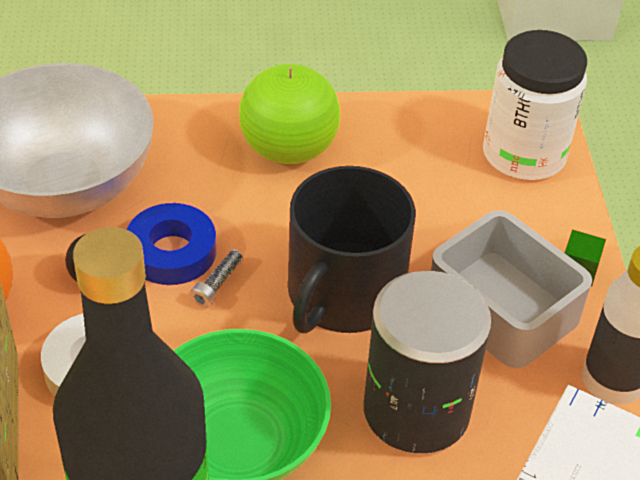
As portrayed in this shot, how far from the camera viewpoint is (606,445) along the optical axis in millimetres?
568

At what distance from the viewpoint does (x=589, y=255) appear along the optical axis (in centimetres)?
91.4

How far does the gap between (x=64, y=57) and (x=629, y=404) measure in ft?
6.049

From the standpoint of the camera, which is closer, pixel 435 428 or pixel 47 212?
pixel 435 428

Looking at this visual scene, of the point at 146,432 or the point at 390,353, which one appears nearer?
the point at 146,432

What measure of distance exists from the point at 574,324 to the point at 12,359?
0.401m

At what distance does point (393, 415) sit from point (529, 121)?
285mm

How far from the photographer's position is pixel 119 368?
1.861 feet

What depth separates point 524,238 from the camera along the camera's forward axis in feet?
2.982

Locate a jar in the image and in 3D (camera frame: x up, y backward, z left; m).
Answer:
(535, 104), at (0.104, -0.939, -0.166)

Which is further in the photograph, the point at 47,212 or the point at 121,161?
the point at 121,161

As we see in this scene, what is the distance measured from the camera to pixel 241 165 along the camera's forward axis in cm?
100.5

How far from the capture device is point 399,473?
81.0 cm

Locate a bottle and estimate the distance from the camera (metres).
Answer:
[126,378], 0.570 metres

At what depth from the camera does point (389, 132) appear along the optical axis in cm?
103.9

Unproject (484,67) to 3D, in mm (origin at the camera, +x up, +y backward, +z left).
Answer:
(354, -2502, -337)

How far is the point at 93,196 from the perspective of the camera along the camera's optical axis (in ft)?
2.973

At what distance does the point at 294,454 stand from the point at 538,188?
1.093 feet

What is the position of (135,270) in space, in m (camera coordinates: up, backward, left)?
(-0.013, -0.528, 0.080)
